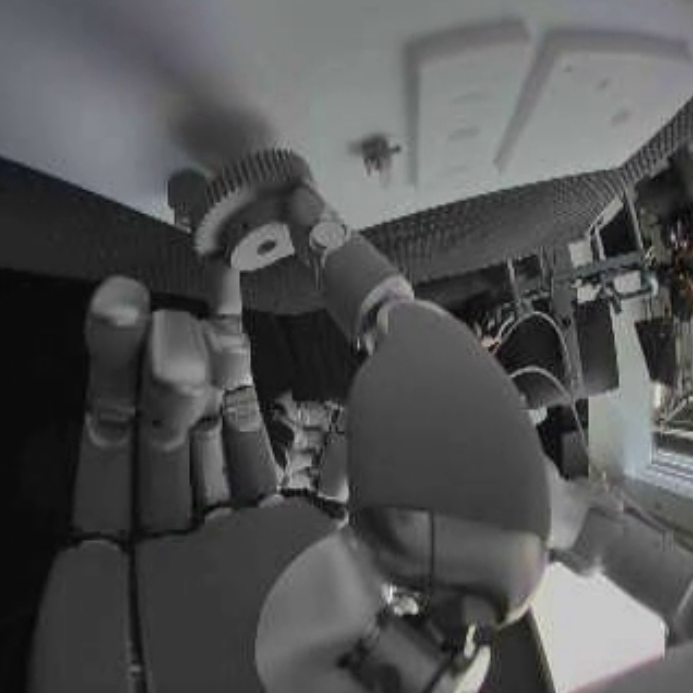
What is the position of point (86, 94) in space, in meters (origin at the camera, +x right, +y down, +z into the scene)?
(-0.089, -0.074, 0.061)

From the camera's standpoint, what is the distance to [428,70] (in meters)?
0.100

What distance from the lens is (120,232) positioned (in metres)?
0.156

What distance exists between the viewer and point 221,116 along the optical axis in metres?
0.103

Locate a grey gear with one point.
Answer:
[258, 214]

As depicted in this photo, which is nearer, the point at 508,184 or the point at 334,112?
the point at 334,112

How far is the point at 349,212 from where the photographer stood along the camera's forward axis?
233 mm

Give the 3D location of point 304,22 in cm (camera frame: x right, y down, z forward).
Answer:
(-0.9, -8.7, 7.5)

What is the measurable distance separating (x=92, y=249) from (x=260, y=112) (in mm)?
164

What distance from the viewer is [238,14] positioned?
0.064m

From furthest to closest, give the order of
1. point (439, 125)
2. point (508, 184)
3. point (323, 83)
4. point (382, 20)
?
point (508, 184) > point (439, 125) > point (323, 83) > point (382, 20)

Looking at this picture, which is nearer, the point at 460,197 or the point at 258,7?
the point at 258,7

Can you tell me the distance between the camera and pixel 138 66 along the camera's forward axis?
6.4cm

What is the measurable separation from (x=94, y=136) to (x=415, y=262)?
0.438 meters

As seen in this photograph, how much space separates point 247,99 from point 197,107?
21 millimetres

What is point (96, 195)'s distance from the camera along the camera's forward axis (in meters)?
0.111

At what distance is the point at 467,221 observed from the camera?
31.4 cm

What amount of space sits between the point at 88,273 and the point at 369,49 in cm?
26.2
